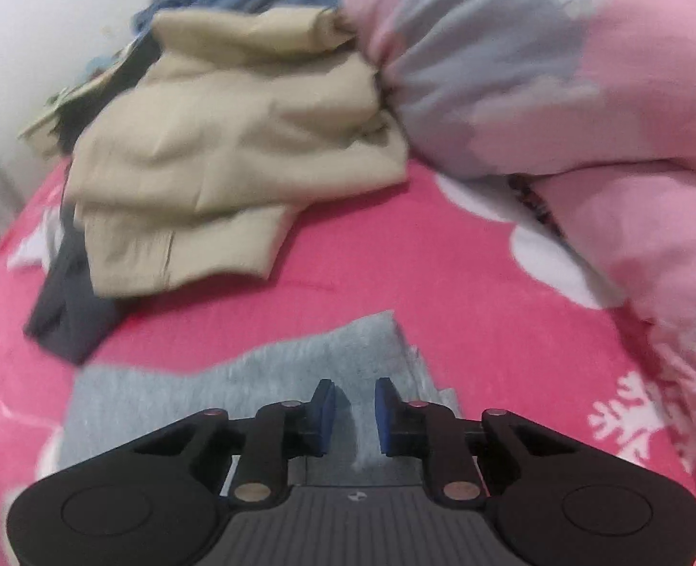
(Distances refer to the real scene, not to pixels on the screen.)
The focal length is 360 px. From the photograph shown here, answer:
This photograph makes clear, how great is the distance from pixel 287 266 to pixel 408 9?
197 mm

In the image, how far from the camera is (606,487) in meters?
0.05

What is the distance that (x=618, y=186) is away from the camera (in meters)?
0.15

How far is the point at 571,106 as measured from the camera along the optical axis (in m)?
0.13

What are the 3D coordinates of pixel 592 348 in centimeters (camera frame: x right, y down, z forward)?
(14.6, 3.7, 17.3)

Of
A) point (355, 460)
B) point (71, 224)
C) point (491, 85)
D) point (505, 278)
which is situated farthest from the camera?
point (71, 224)

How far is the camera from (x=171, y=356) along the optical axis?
0.22 m

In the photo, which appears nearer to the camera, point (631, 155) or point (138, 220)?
point (631, 155)

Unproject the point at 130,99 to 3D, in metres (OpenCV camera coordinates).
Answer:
(-0.176, -0.151, 0.222)

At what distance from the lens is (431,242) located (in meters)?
0.24

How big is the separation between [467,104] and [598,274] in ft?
0.45

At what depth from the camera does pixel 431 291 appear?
217 millimetres

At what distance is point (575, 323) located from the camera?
0.609ft

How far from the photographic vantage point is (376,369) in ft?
0.46

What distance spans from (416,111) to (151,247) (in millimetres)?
215

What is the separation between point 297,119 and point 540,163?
6.55 inches

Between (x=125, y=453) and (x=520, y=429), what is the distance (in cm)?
9.4

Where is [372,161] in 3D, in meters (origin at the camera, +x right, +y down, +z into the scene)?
(0.018, -0.092, 0.257)

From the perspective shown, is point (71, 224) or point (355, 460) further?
point (71, 224)

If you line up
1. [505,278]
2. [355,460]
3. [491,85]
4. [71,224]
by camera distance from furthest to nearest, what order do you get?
[71,224]
[505,278]
[491,85]
[355,460]

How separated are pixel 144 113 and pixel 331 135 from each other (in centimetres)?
14.8

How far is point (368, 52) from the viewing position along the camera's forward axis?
24.7 centimetres

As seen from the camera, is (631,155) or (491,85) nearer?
(631,155)
